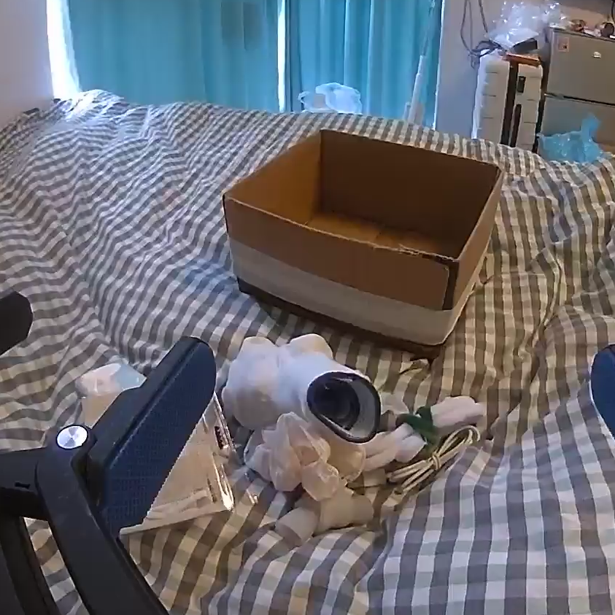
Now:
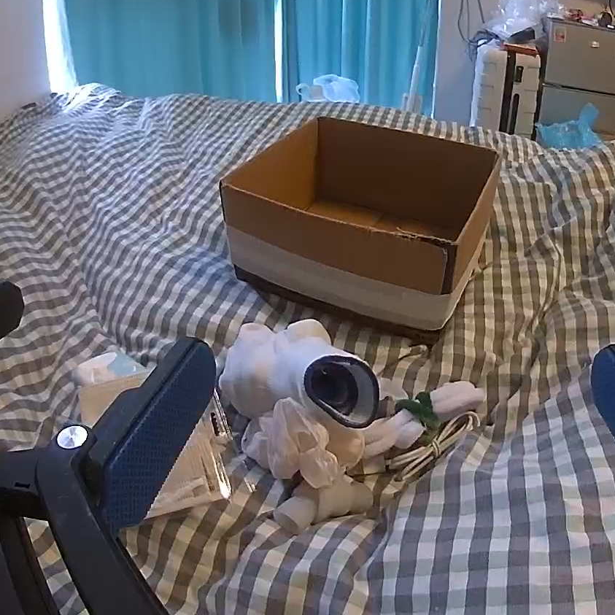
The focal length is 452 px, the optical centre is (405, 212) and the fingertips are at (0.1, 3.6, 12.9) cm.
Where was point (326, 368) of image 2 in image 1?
[329, 383]
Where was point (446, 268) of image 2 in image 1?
[448, 285]
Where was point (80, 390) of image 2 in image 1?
[84, 400]
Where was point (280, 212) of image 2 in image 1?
[283, 226]
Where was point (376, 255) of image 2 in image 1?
[378, 270]
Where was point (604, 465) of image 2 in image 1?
[601, 481]
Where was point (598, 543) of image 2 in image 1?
[594, 558]
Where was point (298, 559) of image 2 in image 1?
[300, 570]
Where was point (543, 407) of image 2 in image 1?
[542, 422]
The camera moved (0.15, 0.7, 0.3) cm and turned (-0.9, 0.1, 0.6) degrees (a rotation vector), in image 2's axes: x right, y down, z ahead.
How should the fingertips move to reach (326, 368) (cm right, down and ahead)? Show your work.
Match in image 1: (329, 383)
Lens distortion: small
Corrected for the turn = (329, 383) rotated by (0.9, -0.1, -0.6) degrees = (330, 376)
Shift in y = 376 - 368 = 8 px, too small to triangulate
Depth ≈ 24.4 cm
Right of the camera ≈ -4.5 cm
Down from the camera ≈ 8.9 cm
Offset = (right, down, depth) - fingertips = (-4.5, 8.9, 24.4) - (0.1, 3.6, 12.9) = (-4.6, 5.3, 11.5) cm
If I closed now, would that point be between the fingertips? no
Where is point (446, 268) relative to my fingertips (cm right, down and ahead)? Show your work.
Match in image 1: (448, 285)
Lens distortion: small
Corrected for the turn = (448, 285) rotated by (0.9, -0.1, -0.6) degrees = (448, 277)
Shift in y = 277 - 268 = 9 px, too small to triangulate
Depth ≈ 33.3 cm
Right of the camera = (x - centre x) × depth / focal length = (446 - 405) × 33.3 / 452 = 3.0 cm
Down from the camera = (y - centre y) × depth / focal length = (268 - 212) × 33.3 / 452 = 4.1 cm
Offset = (right, down, depth) - fingertips = (3.0, 4.1, 33.3) - (0.1, 3.6, 12.9) = (2.9, 0.5, 20.4) cm
If I closed now, would that point be between the fingertips? no
